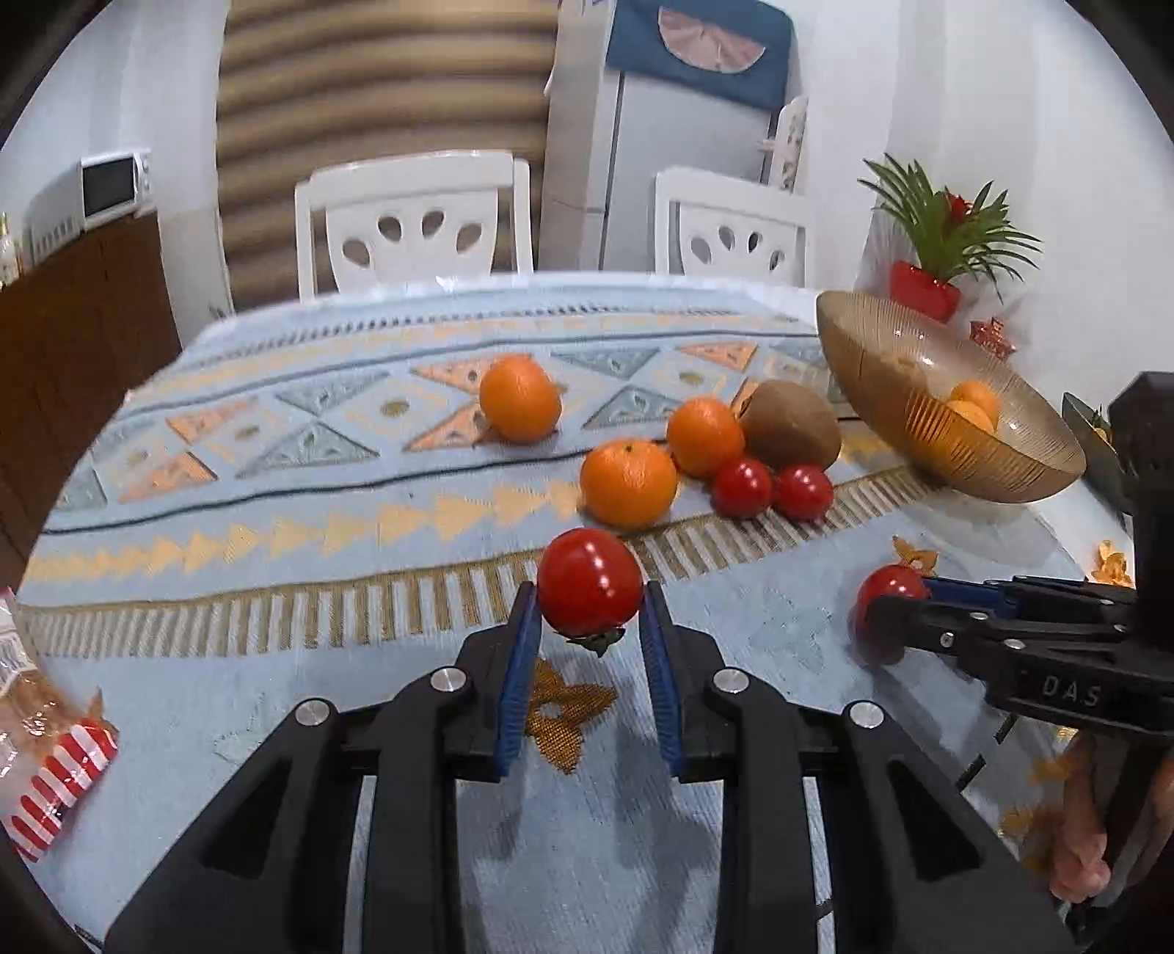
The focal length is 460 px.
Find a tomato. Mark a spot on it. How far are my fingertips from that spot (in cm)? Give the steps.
Where the fingertips would meet: at (587, 602), depth ~ 13.1 cm
Tomato: at (739, 492), depth ~ 20.0 cm
Forward = object depth - fingertip depth = 20.0 - 13.1 = 6.9 cm
Right of the fingertips ~ 6.9 cm
Down from the fingertips ~ -3.1 cm
Distance = sqrt(forward**2 + right**2 + down**2) = sqrt(6.9**2 + 6.9**2 + (-3.1)**2) = 10.2 cm
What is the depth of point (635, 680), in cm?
14.5
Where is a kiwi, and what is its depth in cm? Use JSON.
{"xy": [789, 425], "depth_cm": 21.2}
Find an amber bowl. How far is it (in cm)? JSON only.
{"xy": [874, 362], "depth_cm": 22.3}
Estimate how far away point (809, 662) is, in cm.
15.2
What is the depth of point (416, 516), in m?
0.191
